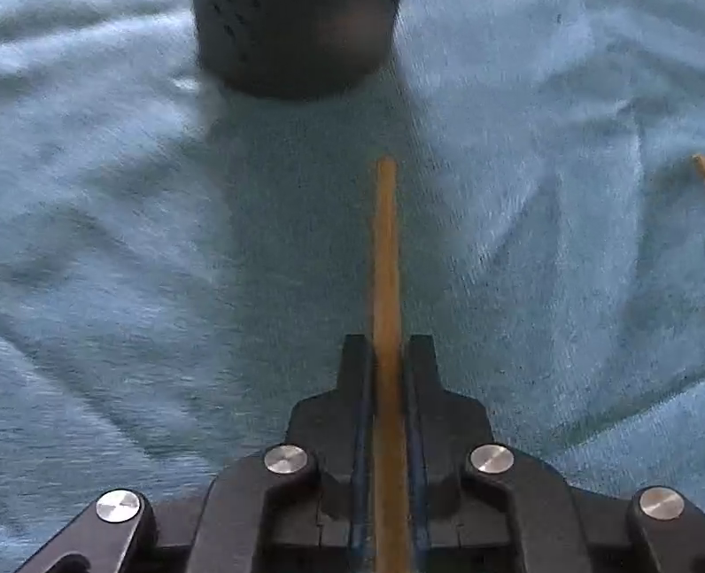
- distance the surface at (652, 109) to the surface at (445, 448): 7.2 inches
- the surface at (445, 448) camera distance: 3.4 inches
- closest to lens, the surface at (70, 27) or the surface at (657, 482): the surface at (657, 482)
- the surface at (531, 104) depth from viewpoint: 7.4 inches
